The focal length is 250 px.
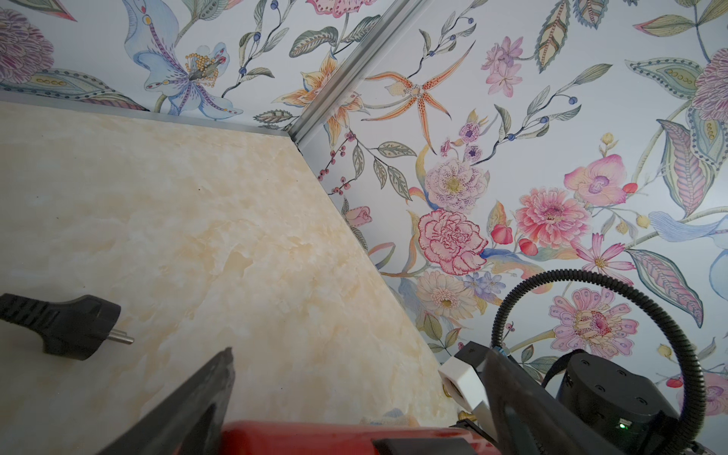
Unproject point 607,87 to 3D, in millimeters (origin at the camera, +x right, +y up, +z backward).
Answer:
(415, 212, -428)

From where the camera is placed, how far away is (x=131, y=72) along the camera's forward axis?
1.008 ft

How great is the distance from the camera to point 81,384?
0.177 meters

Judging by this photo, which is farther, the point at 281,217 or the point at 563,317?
the point at 563,317

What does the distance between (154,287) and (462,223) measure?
20.73 inches

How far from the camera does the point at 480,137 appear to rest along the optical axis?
514mm

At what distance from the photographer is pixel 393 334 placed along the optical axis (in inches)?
19.17

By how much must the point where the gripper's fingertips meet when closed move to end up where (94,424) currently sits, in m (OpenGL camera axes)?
(-0.180, -0.078, -0.076)

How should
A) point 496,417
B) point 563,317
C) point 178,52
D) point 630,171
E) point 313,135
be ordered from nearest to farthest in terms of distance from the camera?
point 496,417, point 178,52, point 630,171, point 563,317, point 313,135

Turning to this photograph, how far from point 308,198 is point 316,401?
32.4cm

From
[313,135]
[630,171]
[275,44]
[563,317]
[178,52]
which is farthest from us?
[313,135]

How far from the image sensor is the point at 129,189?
26.8 centimetres

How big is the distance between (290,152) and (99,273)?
39.1cm

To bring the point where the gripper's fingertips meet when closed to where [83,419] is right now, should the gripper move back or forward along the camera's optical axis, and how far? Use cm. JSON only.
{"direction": "forward", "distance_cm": 7.4}

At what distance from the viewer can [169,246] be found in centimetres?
26.7

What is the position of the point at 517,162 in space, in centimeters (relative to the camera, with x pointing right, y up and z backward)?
(30.6, 10.9, -49.8)

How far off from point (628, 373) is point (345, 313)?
0.327m

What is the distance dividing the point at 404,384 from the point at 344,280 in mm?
191

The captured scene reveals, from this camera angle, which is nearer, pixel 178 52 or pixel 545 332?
pixel 178 52

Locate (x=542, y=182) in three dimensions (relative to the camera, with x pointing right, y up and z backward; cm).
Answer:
(34.9, 7.0, -48.9)

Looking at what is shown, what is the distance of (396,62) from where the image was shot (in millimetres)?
546

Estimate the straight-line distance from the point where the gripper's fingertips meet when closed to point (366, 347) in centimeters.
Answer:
34.5

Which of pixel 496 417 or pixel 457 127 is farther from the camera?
pixel 457 127

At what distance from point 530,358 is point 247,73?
77.0cm

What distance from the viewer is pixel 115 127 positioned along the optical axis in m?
0.292

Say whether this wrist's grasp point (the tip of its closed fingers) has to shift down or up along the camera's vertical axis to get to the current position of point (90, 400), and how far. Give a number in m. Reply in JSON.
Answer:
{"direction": "down", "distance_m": 0.065}

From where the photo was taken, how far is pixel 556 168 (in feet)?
1.562
